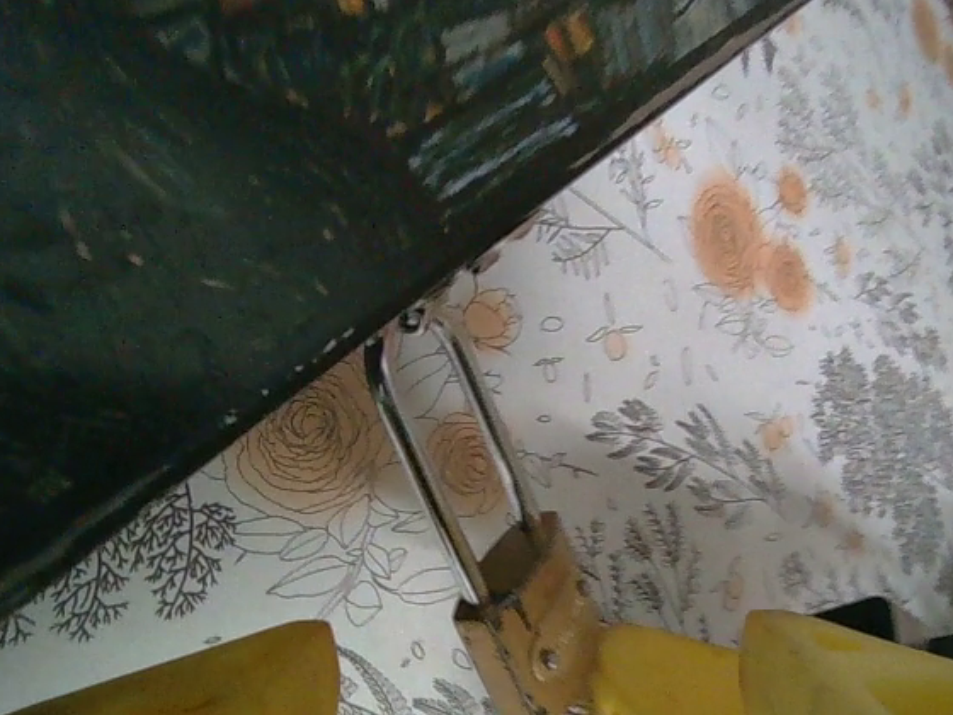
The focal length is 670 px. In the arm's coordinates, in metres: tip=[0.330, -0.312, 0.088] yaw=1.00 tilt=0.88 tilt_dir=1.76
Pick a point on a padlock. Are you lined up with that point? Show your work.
Padlock: at (525, 630)
Spot straight below the gripper: (473, 630)
Error right in the picture ~ 0.010 m
Error up in the picture ~ -0.001 m
Picture right, in the arm's axes = (cos(yaw), sin(yaw)) = (cos(1.00), sin(1.00)) = (0.540, 0.841)
Picture up, in the arm's axes = (-sin(yaw), cos(yaw)) = (-0.841, 0.540)
Move = error right * picture right + error up * picture up = 0.010 * (0.540, 0.841) + (-0.001) * (-0.841, 0.540) = (0.006, 0.008) m
New position = tip + move = (0.330, -0.312) + (0.006, 0.008) = (0.336, -0.304) m
Length of the move = sqrt(0.006**2 + 0.008**2) = 0.010 m
Lined up (within 0.02 m)? 0.010 < 0.02, so yes
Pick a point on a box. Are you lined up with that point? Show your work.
Box: at (181, 252)
Spot straight below the gripper: (473, 630)
Error right in the picture ~ -0.051 m
Error up in the picture ~ 0.043 m
Picture right, in the arm's axes = (cos(yaw), sin(yaw)) = (cos(1.00), sin(1.00)) = (0.540, 0.841)
Picture up, in the arm's axes = (-sin(yaw), cos(yaw)) = (-0.841, 0.540)
Move = error right * picture right + error up * picture up = -0.051 * (0.540, 0.841) + 0.043 * (-0.841, 0.540) = (-0.064, -0.020) m
New position = tip + move = (0.330, -0.312) + (-0.064, -0.020) = (0.266, -0.332) m
Length of the move = sqrt((-0.064)**2 + (-0.020)**2) = 0.067 m
Lined up (within 0.02 m)? 0.067 >= 0.02, so no
